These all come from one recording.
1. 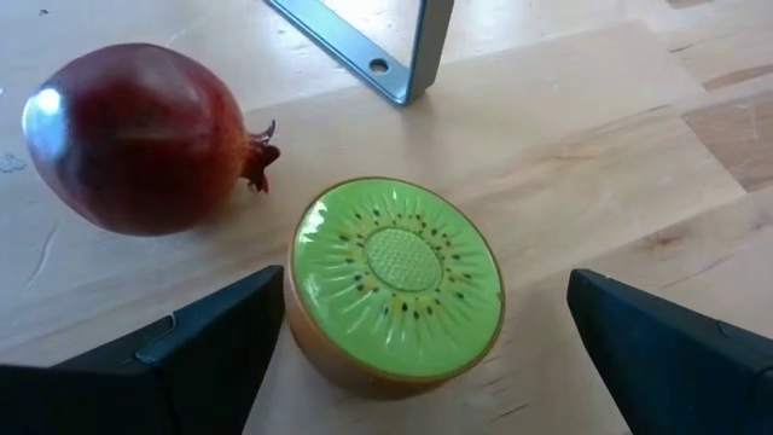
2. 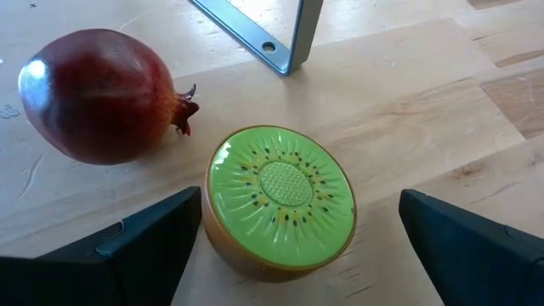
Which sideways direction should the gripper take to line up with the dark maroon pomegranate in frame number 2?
left

